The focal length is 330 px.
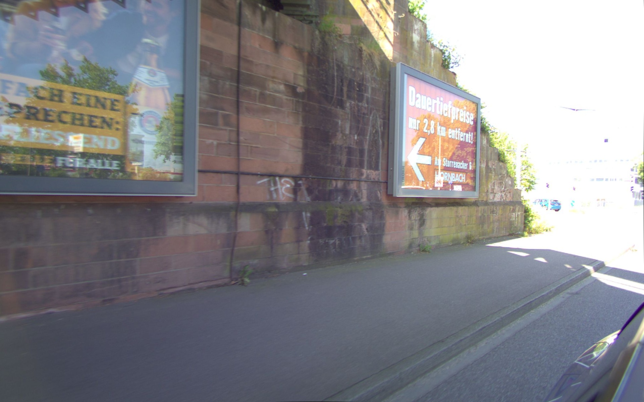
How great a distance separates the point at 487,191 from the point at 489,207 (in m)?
0.77

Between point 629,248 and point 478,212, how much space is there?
440cm

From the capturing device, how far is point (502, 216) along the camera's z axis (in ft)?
37.2

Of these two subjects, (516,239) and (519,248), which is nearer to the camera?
(519,248)

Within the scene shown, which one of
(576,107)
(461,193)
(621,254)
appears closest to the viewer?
(621,254)

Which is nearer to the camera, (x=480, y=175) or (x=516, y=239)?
(x=480, y=175)

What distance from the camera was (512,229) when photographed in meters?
11.8

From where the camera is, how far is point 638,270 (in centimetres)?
699

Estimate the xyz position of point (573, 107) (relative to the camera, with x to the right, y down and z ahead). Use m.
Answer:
(25.04, -8.47, 32.60)

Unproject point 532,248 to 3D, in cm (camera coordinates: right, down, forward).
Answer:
(577, 134, 896)

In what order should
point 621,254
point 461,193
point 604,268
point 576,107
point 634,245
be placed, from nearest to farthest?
point 604,268 < point 621,254 < point 634,245 < point 576,107 < point 461,193

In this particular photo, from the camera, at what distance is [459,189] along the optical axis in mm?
55234

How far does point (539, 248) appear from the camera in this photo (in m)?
9.02

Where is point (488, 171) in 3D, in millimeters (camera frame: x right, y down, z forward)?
(5218, -750, 10188)

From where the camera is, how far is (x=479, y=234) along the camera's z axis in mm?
9696

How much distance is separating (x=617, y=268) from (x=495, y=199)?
428 centimetres

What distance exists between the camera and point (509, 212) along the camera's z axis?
1173 centimetres

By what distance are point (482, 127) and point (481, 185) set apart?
1726 millimetres

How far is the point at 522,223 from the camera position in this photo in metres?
12.1

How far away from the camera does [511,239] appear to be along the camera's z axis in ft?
35.1

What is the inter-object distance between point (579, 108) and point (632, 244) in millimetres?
29167

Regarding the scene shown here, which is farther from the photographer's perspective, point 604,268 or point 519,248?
point 519,248

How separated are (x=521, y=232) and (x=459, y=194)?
45724mm
